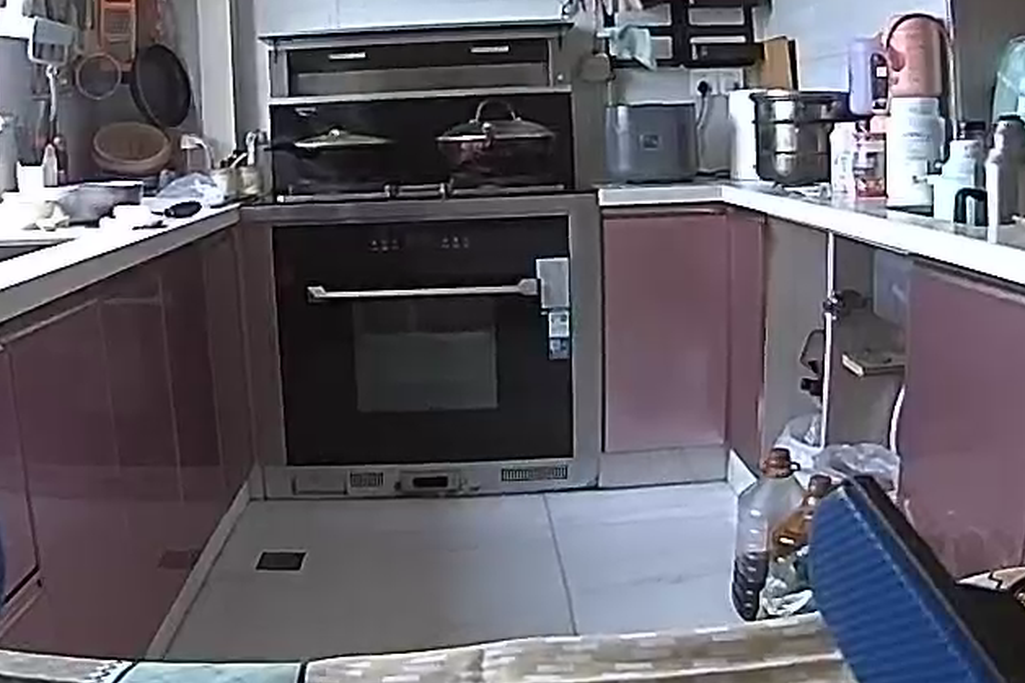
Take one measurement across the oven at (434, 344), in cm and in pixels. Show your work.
Real size ≈ 84.0 cm
Endpoints: (274, 349), (599, 340)
Apparent size = √((599 − 274)² + (349 − 340)²) = 325 px
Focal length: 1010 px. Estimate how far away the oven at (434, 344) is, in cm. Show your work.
Distance from the camera = focal length × real size / apparent size = 1010 × 84.0 / 325 = 261.0 cm
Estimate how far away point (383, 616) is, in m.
1.932
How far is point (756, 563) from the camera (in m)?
1.735
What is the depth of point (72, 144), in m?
2.720
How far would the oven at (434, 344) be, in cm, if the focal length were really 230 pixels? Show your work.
Distance from the camera = focal length × real size / apparent size = 230 × 84.0 / 325 = 59.4 cm
